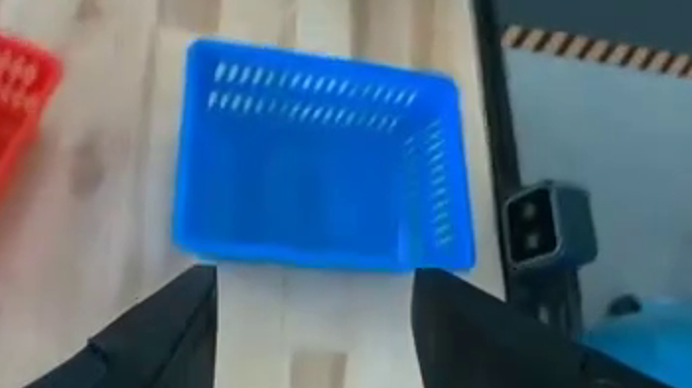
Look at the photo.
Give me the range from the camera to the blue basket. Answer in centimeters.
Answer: 39.1
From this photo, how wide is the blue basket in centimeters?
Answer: 15.6
